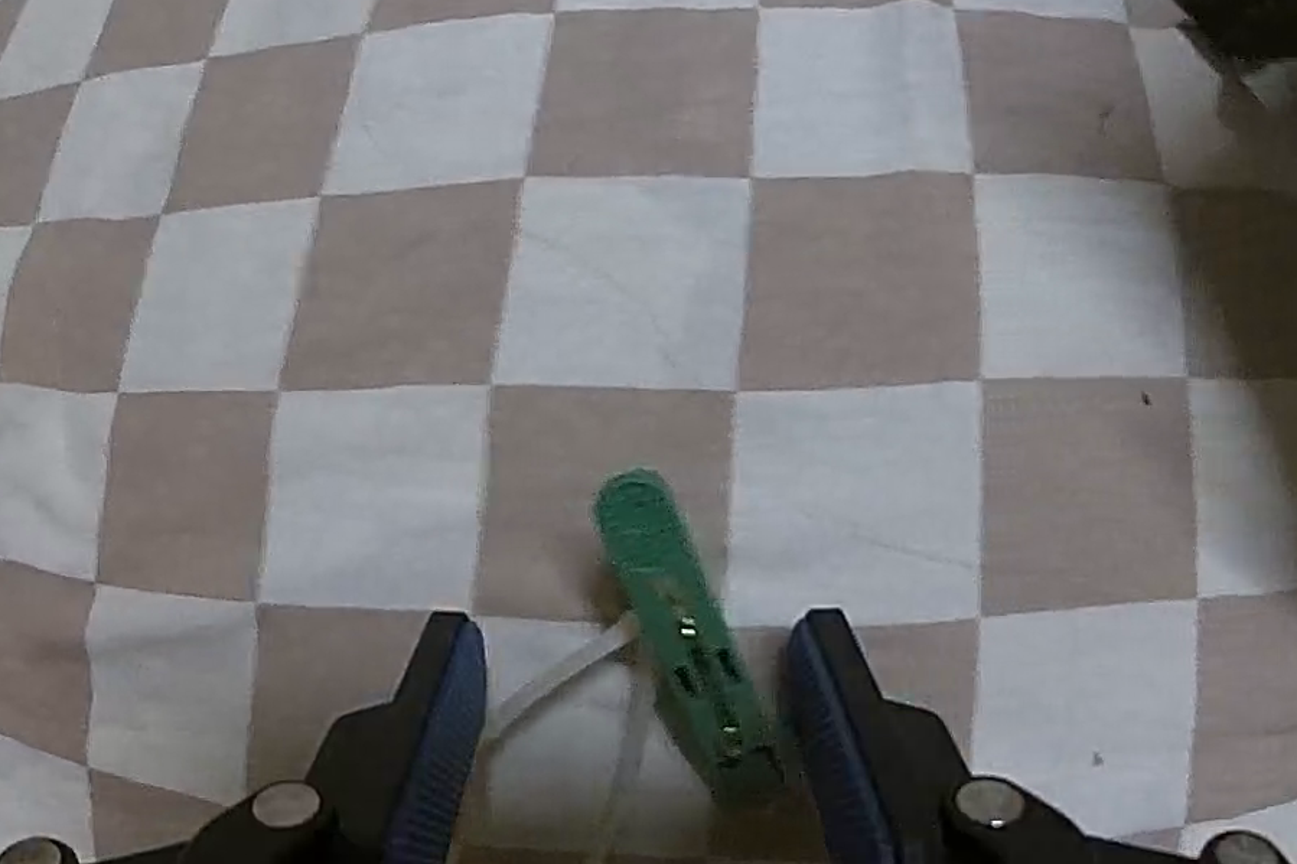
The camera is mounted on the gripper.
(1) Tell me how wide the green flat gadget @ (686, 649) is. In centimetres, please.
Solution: 1.3
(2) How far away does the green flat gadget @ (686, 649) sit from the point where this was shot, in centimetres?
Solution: 12.2
